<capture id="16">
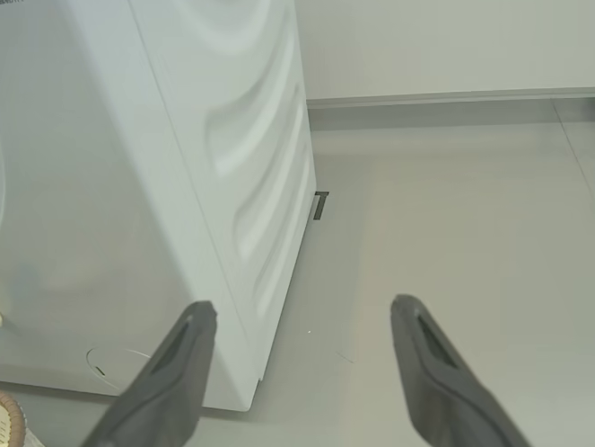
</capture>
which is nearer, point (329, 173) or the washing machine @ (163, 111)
washing machine @ (163, 111)
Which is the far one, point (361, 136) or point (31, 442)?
point (361, 136)
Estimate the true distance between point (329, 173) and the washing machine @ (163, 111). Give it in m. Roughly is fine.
0.57
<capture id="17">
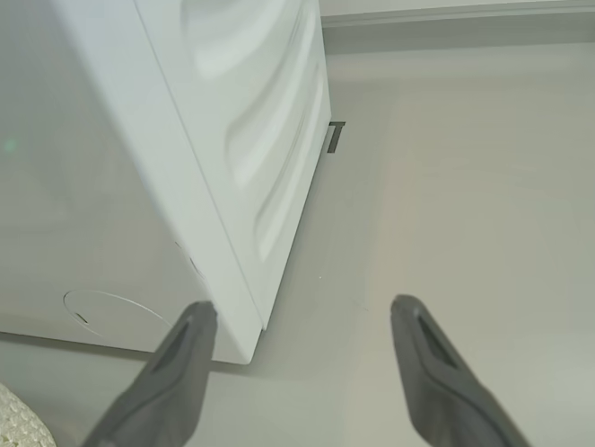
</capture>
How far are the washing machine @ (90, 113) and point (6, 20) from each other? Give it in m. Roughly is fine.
0.05
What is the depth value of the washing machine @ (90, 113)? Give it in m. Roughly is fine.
0.22
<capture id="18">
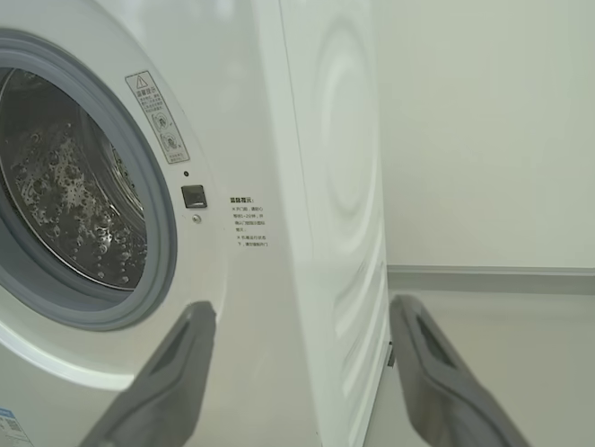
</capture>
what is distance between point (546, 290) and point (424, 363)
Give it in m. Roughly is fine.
1.10
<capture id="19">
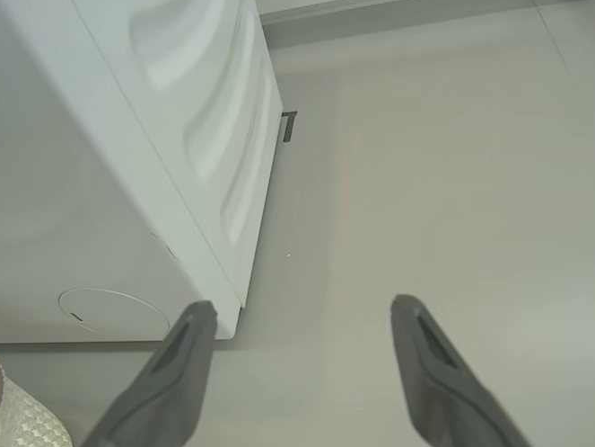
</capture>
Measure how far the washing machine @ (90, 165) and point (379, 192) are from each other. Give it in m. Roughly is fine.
0.40
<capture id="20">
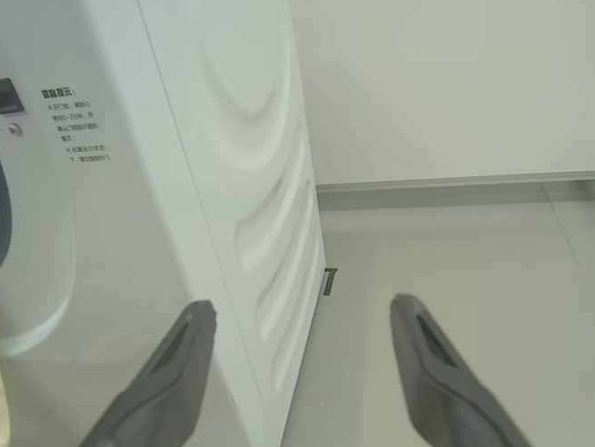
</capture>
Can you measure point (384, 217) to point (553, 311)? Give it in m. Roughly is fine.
0.40
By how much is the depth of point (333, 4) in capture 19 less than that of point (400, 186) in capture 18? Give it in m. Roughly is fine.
0.16
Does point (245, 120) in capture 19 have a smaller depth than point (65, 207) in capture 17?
No.
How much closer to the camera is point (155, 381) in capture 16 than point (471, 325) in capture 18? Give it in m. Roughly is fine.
0.85
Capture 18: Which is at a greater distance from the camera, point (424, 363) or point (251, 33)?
point (251, 33)
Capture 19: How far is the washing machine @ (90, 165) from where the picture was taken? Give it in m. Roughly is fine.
0.29
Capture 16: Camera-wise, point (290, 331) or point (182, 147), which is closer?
point (182, 147)
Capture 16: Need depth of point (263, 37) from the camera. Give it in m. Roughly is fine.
0.47
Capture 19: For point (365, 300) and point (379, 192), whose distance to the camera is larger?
point (379, 192)
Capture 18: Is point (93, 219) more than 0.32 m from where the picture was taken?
Yes.
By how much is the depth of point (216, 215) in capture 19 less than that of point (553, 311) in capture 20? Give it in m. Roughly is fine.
0.24
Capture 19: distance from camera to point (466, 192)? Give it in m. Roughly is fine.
0.57
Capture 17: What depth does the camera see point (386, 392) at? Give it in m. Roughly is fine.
0.40
